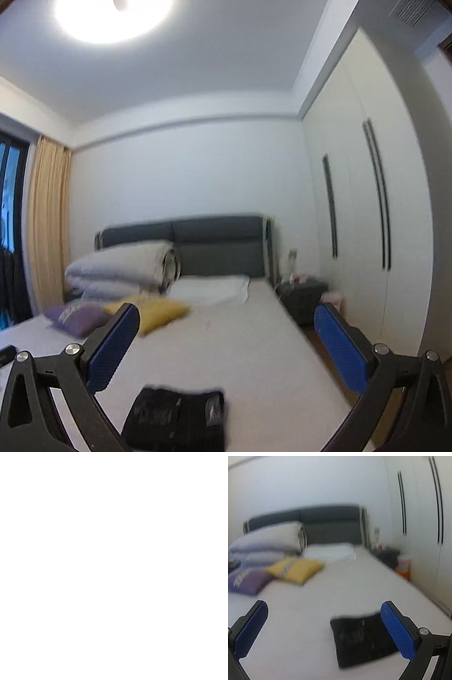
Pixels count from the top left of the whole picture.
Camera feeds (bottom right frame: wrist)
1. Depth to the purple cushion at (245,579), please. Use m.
0.922 m
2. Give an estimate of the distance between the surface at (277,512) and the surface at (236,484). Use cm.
109.7 cm
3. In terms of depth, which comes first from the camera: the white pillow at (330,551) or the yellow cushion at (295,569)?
the yellow cushion
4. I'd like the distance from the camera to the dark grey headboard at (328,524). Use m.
2.109 m
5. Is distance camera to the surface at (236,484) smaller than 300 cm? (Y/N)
Y
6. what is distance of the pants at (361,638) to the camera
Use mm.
498 mm
